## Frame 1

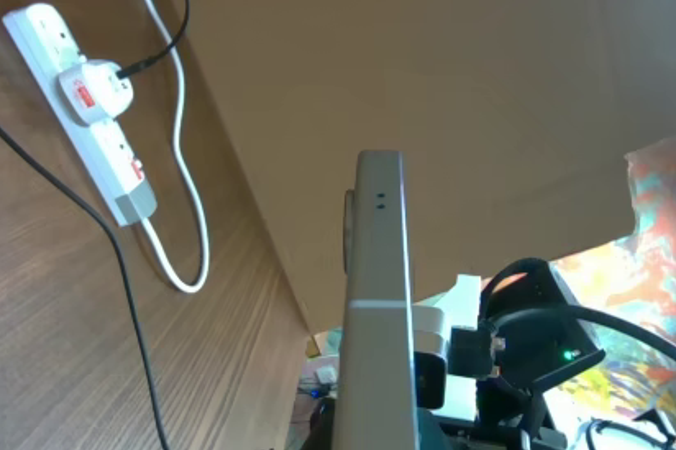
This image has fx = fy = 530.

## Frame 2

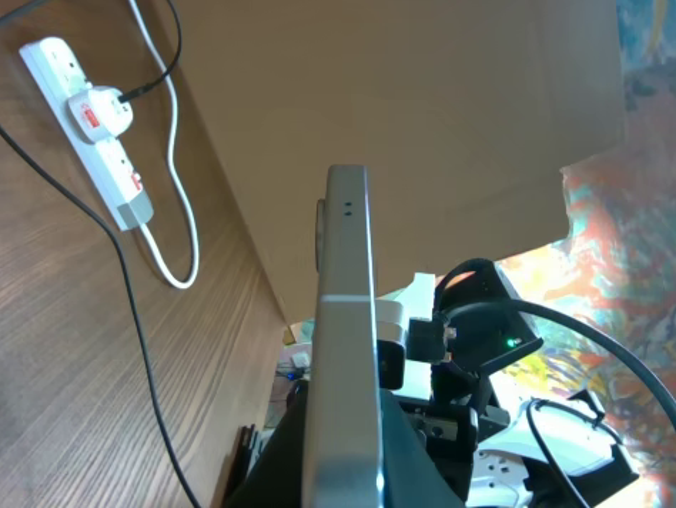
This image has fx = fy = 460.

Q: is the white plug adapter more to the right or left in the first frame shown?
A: left
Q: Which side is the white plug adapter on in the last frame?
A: left
